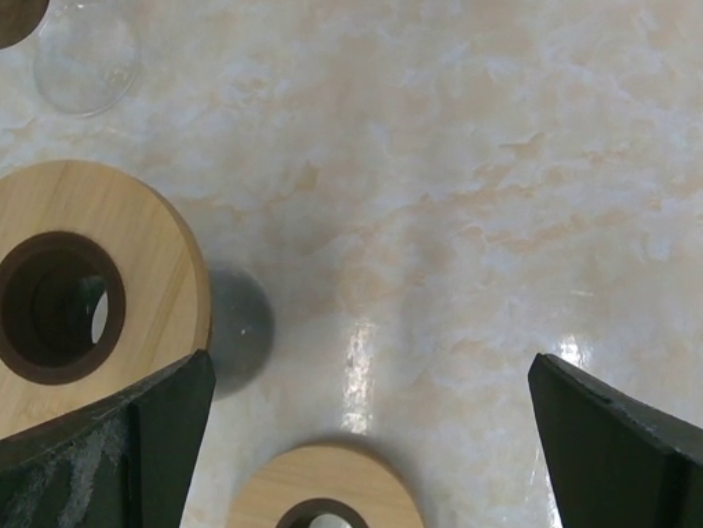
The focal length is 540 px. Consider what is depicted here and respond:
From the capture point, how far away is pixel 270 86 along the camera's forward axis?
1.222 feet

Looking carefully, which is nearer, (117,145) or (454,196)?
(454,196)

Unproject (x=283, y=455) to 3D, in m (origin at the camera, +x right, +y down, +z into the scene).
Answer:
(-0.039, 0.111, 0.310)

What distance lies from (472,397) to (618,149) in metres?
0.18

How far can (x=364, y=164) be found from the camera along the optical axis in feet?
1.16

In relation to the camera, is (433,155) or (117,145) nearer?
(433,155)

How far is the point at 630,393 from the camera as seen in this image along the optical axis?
0.30m

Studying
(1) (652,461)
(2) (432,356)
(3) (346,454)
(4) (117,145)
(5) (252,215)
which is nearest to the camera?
(1) (652,461)

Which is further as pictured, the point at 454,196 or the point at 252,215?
the point at 252,215

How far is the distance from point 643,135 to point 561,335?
0.13 metres

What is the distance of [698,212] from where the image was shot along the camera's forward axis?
31.1cm

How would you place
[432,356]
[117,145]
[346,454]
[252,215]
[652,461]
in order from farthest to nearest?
1. [117,145]
2. [252,215]
3. [432,356]
4. [346,454]
5. [652,461]

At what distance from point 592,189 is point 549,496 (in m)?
0.19

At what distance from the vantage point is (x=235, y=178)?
368 millimetres

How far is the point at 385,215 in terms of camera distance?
34.6 centimetres

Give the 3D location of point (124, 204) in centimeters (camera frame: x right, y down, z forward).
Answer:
(-8.9, -2.3, 21.9)

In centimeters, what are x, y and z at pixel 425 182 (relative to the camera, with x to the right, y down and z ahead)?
(4.7, -5.1, 34.4)

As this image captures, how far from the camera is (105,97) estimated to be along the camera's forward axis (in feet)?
1.29

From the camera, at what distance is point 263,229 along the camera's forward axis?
0.36m

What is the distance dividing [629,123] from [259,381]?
0.28m

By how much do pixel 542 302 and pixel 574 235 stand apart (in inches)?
1.80

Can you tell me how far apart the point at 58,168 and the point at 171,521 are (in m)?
0.16

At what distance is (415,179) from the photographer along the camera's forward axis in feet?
1.13
